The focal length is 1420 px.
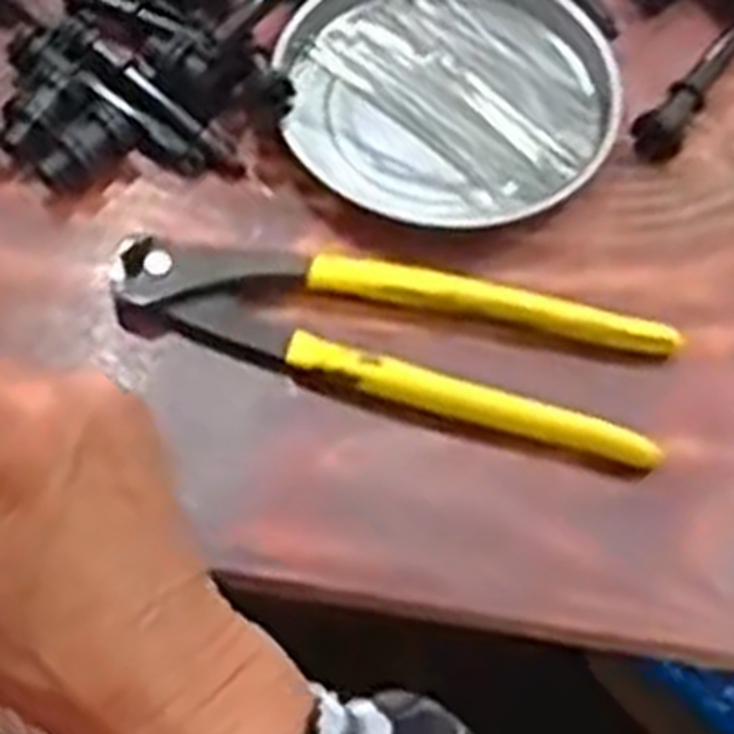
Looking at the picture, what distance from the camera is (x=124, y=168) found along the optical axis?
0.55 metres

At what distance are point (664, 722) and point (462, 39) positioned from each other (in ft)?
2.36

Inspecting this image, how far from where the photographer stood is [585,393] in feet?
1.72

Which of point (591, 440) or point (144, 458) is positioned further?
point (591, 440)

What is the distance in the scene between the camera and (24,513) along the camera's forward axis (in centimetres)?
31.2

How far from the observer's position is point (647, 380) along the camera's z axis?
52.7cm

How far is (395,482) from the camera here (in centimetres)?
50.7

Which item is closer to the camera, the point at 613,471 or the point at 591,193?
the point at 613,471

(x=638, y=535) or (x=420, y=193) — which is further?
(x=420, y=193)

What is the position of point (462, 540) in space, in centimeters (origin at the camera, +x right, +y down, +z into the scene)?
(3.3, 6.1, 50.1)

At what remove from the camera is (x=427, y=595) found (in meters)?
0.49

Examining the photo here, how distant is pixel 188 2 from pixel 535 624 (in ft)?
0.95

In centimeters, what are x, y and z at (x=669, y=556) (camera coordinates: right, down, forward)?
(10.3, 6.5, 49.6)

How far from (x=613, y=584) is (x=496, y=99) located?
0.21m

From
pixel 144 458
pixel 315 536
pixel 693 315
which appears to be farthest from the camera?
pixel 693 315

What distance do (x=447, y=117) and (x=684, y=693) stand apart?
2.251 feet

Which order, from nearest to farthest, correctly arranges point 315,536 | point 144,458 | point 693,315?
point 144,458 < point 315,536 < point 693,315

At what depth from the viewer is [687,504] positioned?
0.51 m

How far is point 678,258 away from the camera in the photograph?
0.56 m

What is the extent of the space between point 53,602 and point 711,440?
28.2 cm

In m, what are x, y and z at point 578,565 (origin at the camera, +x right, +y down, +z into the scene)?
(0.073, 0.069, 0.497)

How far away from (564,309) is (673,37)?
0.480 feet

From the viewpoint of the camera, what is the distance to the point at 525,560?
498mm
